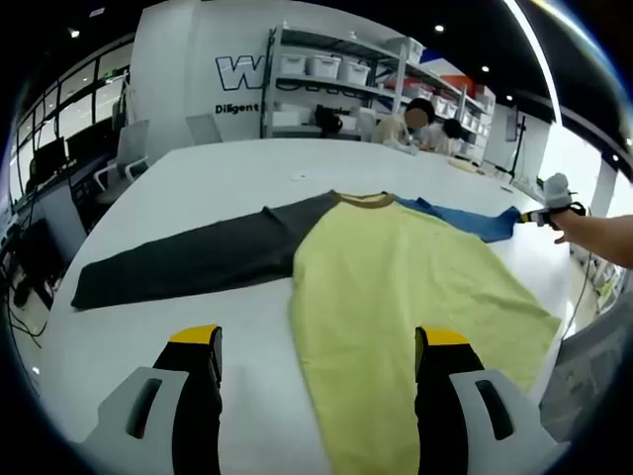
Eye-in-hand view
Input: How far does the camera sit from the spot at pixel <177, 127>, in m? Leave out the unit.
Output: 1.691
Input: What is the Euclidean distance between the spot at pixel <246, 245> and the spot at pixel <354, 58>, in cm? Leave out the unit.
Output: 314.4
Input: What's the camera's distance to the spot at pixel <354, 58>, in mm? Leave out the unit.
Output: 2106
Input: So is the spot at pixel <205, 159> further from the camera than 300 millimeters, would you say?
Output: Yep
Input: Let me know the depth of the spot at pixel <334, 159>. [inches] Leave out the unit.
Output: 25.4
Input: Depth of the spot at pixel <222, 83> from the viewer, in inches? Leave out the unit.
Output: 68.5
